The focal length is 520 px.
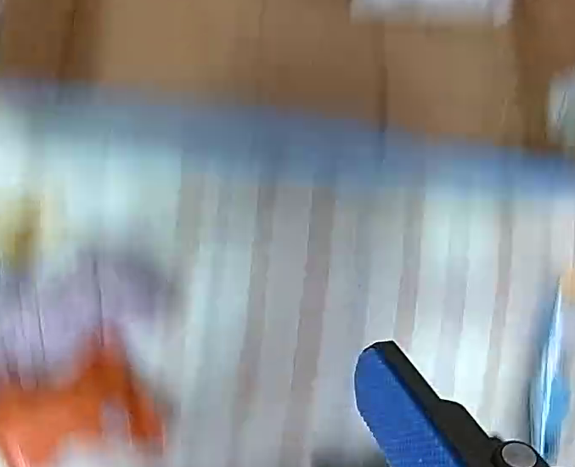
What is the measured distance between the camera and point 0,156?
262 millimetres

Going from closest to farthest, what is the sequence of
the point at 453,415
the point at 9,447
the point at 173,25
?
the point at 453,415
the point at 9,447
the point at 173,25

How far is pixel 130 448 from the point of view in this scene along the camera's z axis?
10.67 inches

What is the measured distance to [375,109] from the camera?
309mm

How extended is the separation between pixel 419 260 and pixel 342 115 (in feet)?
0.326

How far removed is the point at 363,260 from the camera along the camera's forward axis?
30.9cm

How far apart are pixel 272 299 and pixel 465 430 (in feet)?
0.709

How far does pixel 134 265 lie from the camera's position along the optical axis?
0.277 m

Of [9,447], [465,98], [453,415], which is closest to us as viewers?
[453,415]

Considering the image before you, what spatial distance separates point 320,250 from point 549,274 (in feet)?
0.585

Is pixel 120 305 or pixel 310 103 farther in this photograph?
pixel 310 103

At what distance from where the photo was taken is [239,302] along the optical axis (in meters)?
0.290

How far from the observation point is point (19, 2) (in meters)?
0.182

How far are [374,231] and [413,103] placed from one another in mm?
83

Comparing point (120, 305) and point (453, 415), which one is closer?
point (453, 415)

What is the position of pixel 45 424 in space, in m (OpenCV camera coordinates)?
(-0.115, 0.099, 0.228)

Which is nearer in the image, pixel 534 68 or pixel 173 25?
pixel 173 25

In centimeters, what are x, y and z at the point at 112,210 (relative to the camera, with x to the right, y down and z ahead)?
(-9.6, -1.3, 27.7)

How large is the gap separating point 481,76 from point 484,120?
0.102ft

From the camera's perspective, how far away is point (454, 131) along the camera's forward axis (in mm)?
321

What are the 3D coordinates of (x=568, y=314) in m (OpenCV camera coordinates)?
(0.212, 0.061, 0.343)

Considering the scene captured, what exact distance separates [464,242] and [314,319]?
111 mm

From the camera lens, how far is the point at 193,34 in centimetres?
28.7
